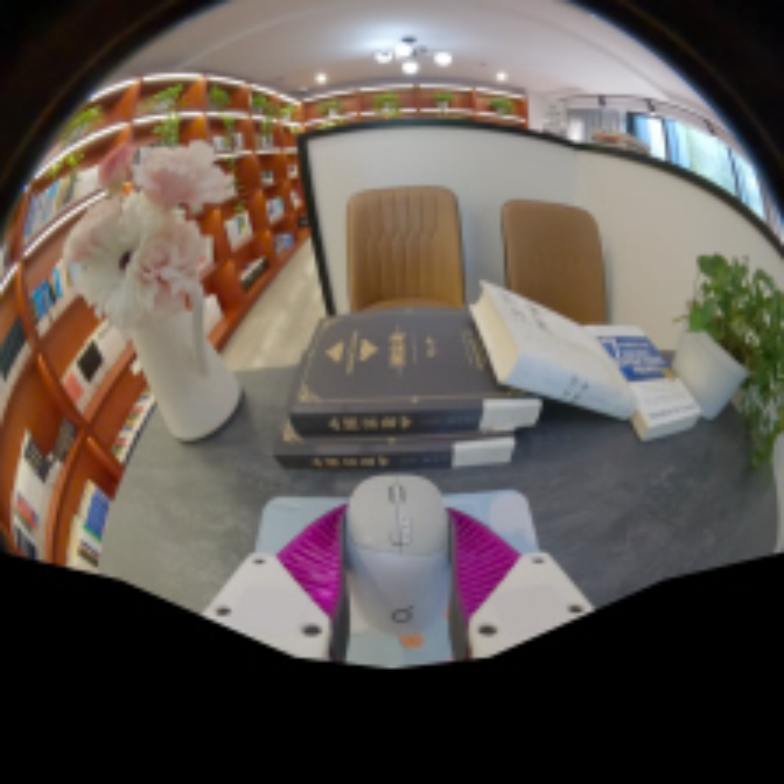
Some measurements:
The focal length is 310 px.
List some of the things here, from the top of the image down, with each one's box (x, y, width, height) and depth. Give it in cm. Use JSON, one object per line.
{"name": "brown leather chair", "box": [346, 186, 120, 126], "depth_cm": 100.8}
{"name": "brown leather chair", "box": [500, 200, 106, 126], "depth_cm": 78.6}
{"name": "white book", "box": [469, 280, 168, 140], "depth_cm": 25.1}
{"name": "dark gray hardcover book", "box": [287, 308, 255, 130], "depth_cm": 30.3}
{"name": "white flower vase", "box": [130, 312, 112, 129], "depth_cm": 30.2}
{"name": "dark gray hardcover book", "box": [273, 424, 241, 45], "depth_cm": 28.7}
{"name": "light blue mouse pad", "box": [256, 490, 283, 178], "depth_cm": 25.2}

